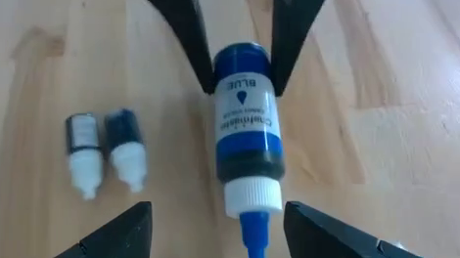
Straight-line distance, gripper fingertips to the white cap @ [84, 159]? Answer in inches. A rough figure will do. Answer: 4
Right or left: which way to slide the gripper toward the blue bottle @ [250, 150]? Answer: right
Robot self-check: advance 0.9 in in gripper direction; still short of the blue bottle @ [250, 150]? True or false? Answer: True.
